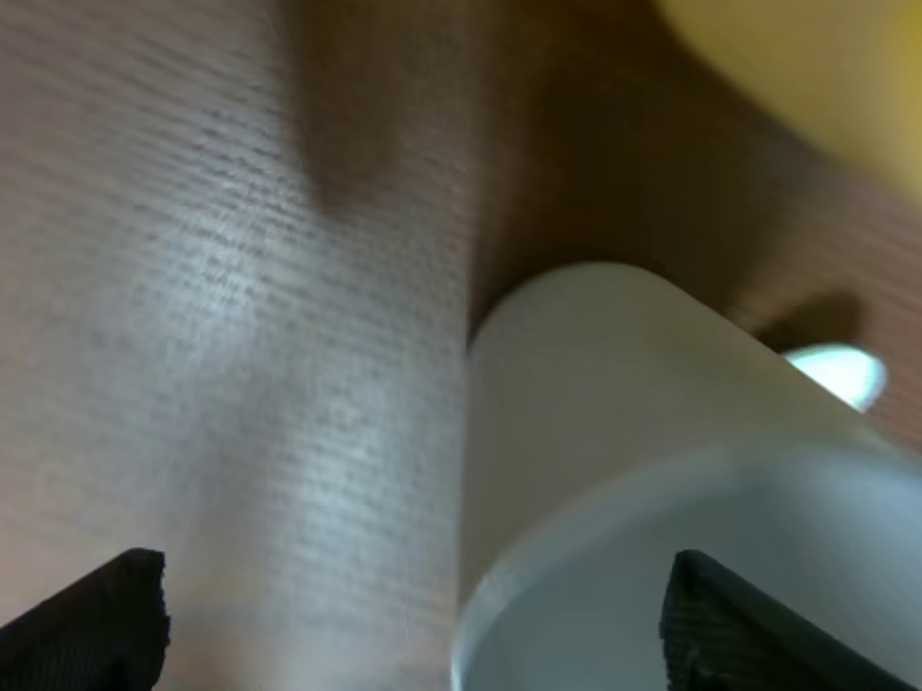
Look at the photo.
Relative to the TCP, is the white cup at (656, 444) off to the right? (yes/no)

Yes

